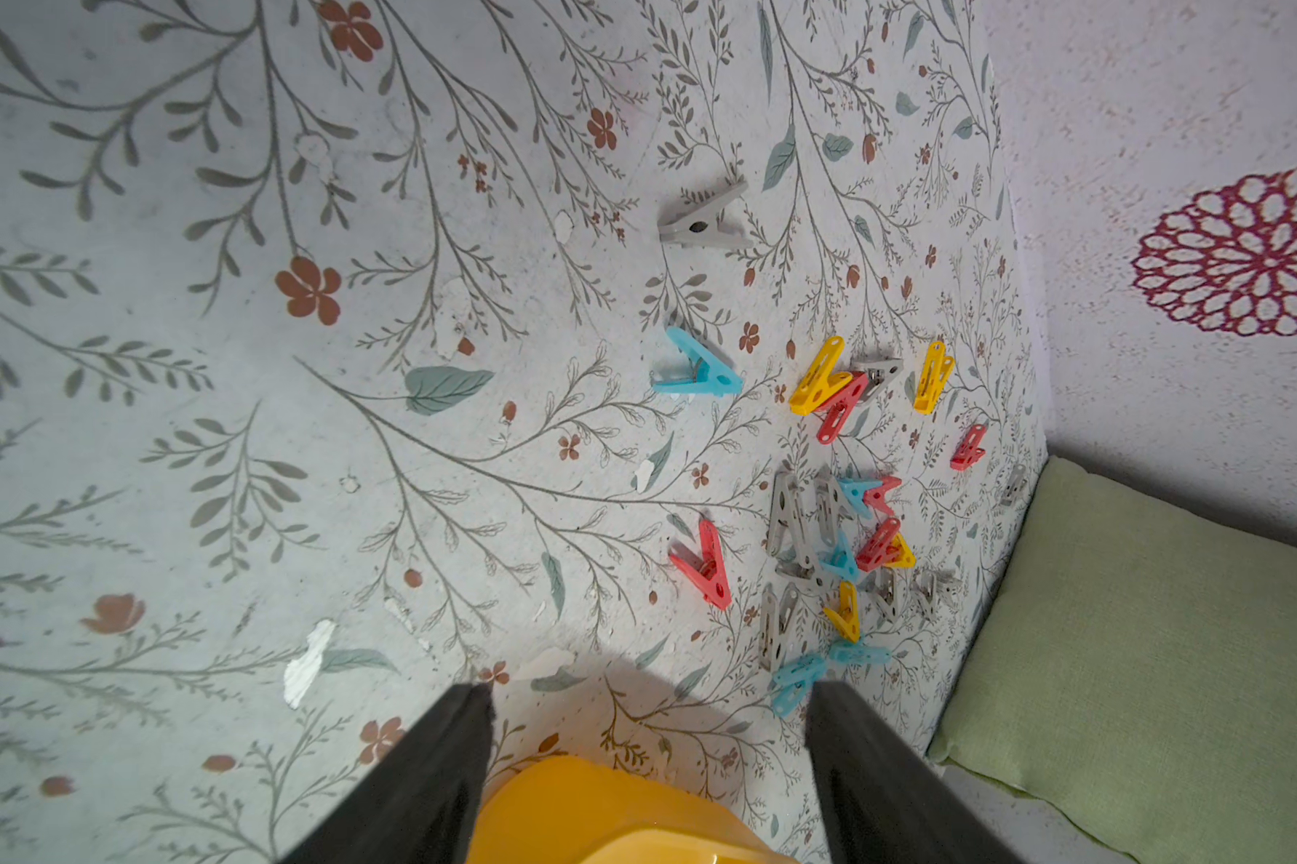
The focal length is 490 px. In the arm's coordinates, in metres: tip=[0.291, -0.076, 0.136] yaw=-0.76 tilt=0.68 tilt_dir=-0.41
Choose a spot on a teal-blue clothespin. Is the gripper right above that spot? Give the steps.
Teal-blue clothespin: at (717, 380)
Where the gripper would land: (466, 501)
Error right in the picture ≈ 0.126 m
Error up in the picture ≈ 0.036 m
Picture right, in the arm's axes = (cos(yaw), sin(yaw)) = (cos(-0.76), sin(-0.76)) = (0.725, -0.689)
Picture up, in the arm's axes = (-sin(yaw), cos(yaw)) = (0.689, 0.725)
Move = error right × picture right + error up × picture up = 0.126 × (0.725, -0.689) + 0.036 × (0.689, 0.725) = (0.116, -0.061) m
New position = tip + move = (0.291, -0.076) + (0.116, -0.061) = (0.407, -0.137) m
Distance to move = √(0.116² + (-0.061)²) = 0.131 m
Lined up (within 0.02 m)? 0.131 ≥ 0.02, so no
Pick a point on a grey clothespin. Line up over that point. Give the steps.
Grey clothespin: at (692, 228)
Where the gripper would land: (466, 501)
Error right in the picture ≈ 0.112 m
Error up in the picture ≈ 0.103 m
Picture right, in the arm's axes = (cos(yaw), sin(yaw)) = (cos(-0.76), sin(-0.76)) = (0.725, -0.689)
Picture up, in the arm's axes = (-sin(yaw), cos(yaw)) = (0.689, 0.725)
Move = error right × picture right + error up × picture up = 0.112 × (0.725, -0.689) + 0.103 × (0.689, 0.725) = (0.152, -0.002) m
New position = tip + move = (0.291, -0.076) + (0.152, -0.002) = (0.443, -0.078) m
Distance to move = √(0.152² + (-0.002)²) = 0.152 m
Already lined up (within 0.02 m)? 0.152 ≥ 0.02, so no
